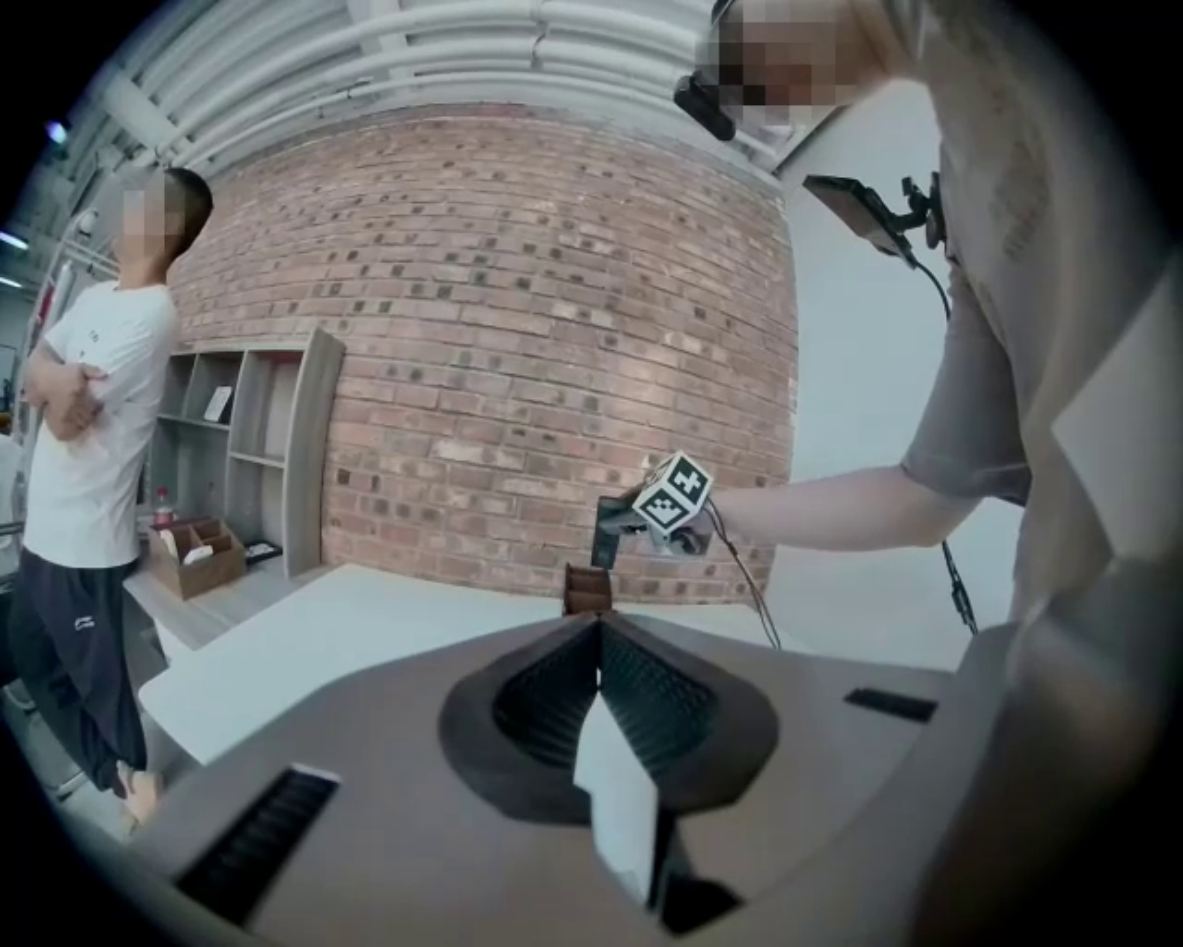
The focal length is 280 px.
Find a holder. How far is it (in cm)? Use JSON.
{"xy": [590, 589], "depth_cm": 59.5}
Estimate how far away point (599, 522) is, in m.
0.48
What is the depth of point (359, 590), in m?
0.51
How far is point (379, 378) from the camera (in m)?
0.60
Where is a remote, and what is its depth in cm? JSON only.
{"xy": [605, 533], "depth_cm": 48.1}
